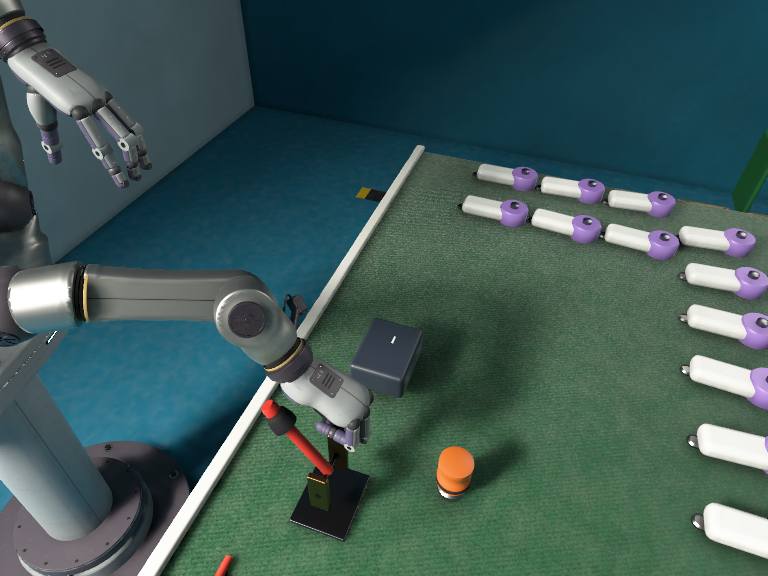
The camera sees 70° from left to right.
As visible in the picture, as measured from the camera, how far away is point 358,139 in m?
3.381

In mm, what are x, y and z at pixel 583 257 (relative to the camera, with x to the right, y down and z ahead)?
(478, -73, 1312)

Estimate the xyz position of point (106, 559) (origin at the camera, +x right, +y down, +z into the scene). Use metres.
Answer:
(-0.717, 0.701, 1.415)

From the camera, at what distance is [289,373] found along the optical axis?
2.218ft

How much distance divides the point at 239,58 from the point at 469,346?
9.780 ft

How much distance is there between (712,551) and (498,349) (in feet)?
1.522

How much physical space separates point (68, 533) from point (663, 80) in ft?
10.215

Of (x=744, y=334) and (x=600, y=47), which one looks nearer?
(x=744, y=334)

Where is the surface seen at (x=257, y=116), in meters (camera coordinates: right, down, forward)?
(-0.827, -1.121, 3.582)

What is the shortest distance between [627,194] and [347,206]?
161.6cm

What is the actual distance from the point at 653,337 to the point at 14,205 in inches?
50.41

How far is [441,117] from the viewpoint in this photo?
3.312 meters

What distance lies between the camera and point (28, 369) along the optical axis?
40.71 inches

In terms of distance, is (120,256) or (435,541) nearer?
(435,541)

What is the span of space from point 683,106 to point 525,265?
7.074ft

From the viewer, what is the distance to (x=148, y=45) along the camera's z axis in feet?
8.731

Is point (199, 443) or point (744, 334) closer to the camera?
point (744, 334)

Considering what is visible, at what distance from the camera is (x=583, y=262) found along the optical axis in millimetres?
1298

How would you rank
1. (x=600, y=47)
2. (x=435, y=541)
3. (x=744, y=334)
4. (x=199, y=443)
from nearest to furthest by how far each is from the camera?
(x=435, y=541) → (x=744, y=334) → (x=199, y=443) → (x=600, y=47)

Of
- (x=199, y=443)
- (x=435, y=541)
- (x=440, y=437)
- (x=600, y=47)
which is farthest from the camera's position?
(x=600, y=47)

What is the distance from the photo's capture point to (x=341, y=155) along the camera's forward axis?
10.589 feet

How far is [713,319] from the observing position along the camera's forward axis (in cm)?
111.8

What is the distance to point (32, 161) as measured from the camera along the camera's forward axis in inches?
87.26
